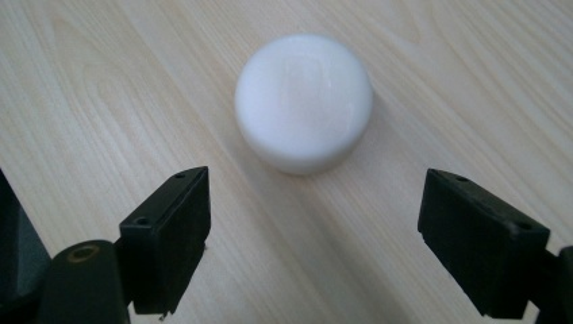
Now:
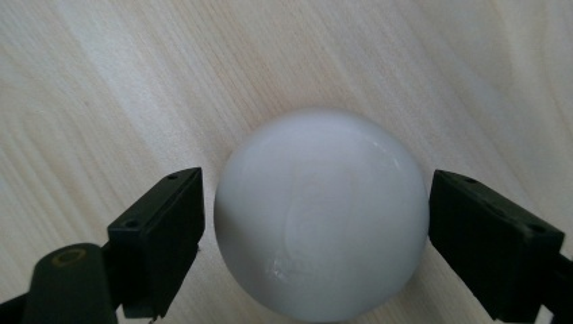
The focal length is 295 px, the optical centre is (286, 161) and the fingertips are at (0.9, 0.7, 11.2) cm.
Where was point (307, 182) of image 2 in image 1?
[293, 70]
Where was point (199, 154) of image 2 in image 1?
[220, 98]
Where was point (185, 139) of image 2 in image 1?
[210, 88]
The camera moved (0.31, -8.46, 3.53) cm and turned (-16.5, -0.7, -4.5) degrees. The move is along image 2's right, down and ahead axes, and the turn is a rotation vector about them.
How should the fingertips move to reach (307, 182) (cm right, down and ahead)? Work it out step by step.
In image 1: (293, 70)
Lens distortion: small
Without the rotation = (293, 70) rotated by (16.5, 0.7, 4.5) degrees = (310, -34)
Shift in y = -34 - 182 = -216 px
Pixels from centre = -34 - 161 = -195 px
Depth = (focal length × move down - pixels from centre × move ahead) / shift = (295 × (-8.46) - (-195) × 3.53) / (-216) = (-2495.7 - (-688.35)) / (-216) = -1807.35 / (-216) = 8.4 cm
Right of the camera = (x - centre x) × depth / focal length = (307 - 286) × 8.4 / 295 = 0.6 cm
Down from the camera = (y - centre y) × depth / focal length = (182 - 161) × 8.4 / 295 = 0.6 cm
Offset = (right, down, depth) - fingertips = (0.6, 0.6, 8.4) - (0.9, 0.7, 11.2) = (-0.3, -0.1, -2.8) cm
Is that point where the fingertips would close? maybe
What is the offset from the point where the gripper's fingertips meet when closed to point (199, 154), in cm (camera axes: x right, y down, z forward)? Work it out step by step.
In image 1: (220, 98)
Lens distortion: small
Without the rotation = (220, 98) rotated by (16.5, 0.7, 4.5) degrees = (226, -5)
Shift in y = -5 - 154 = -159 px
Pixels from centre = -5 - 161 = -166 px
Depth = (focal length × move down - pixels from centre × move ahead) / shift = (295 × (-8.46) - (-166) × 3.53) / (-159) = (-2495.7 - (-585.98)) / (-159) = -1909.72 / (-159) = 12.0 cm
Right of the camera = (x - centre x) × depth / focal length = (199 - 286) × 12.0 / 295 = -3.5 cm
Down from the camera = (y - centre y) × depth / focal length = (154 - 161) × 12.0 / 295 = -0.3 cm
Offset = (right, down, depth) - fingertips = (-3.5, -0.3, 12.0) - (0.9, 0.7, 11.2) = (-4.4, -1.0, 0.8) cm
Is that point where the fingertips would close? maybe
